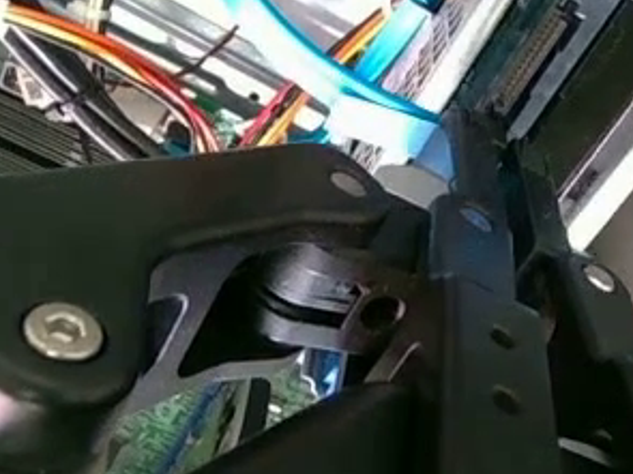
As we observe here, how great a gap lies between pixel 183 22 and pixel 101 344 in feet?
0.831

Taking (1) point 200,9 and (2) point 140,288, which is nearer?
(2) point 140,288

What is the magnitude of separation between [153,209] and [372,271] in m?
0.032

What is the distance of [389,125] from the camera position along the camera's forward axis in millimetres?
148

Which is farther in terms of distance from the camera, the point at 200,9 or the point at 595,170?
the point at 200,9

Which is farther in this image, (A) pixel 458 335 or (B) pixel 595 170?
(B) pixel 595 170

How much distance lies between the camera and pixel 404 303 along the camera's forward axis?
0.346 feet

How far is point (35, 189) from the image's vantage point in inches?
3.48

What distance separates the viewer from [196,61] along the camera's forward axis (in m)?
0.317

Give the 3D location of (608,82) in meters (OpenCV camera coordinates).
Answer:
(0.053, -0.028, 0.149)

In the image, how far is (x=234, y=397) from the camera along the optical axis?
34.3 centimetres

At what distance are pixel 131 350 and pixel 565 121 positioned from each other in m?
0.105

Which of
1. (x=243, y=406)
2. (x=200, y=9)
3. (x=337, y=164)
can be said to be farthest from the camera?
(x=243, y=406)

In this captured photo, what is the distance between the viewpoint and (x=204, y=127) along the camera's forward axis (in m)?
0.243

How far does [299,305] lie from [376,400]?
1.10 inches

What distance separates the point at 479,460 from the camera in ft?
0.241

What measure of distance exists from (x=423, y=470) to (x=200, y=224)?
3.7 centimetres

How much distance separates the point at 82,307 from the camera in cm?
7.8

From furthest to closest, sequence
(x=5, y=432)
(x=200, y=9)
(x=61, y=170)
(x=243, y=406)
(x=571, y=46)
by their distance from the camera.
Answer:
(x=243, y=406) > (x=200, y=9) > (x=571, y=46) > (x=61, y=170) > (x=5, y=432)

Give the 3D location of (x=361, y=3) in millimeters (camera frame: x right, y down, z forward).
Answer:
(16, -83, 299)

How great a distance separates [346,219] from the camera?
4.38 inches

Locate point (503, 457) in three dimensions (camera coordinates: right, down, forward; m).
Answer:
(0.017, 0.020, 0.075)

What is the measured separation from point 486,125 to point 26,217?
0.304 feet
